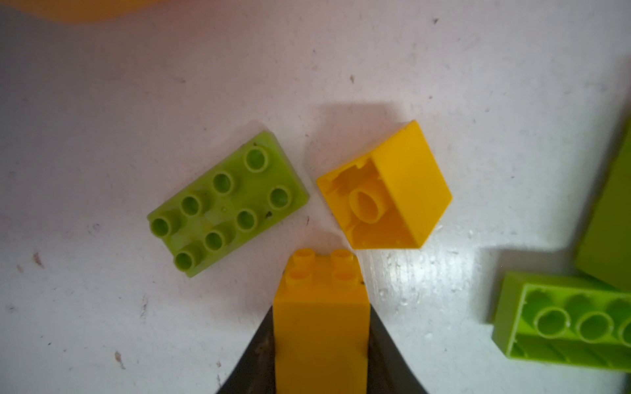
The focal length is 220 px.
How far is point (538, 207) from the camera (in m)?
0.091
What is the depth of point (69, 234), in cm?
10.9
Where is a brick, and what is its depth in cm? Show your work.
Pixel: (321, 340)
Opposite edges: (273, 321), (369, 321)
Span in pixels = 369 - 273 = 96 px
Real span: about 3.1 cm
Distance = focal length * real span / span in pixels = 220 * 3.1 / 96 = 7.1 cm
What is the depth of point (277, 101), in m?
0.092
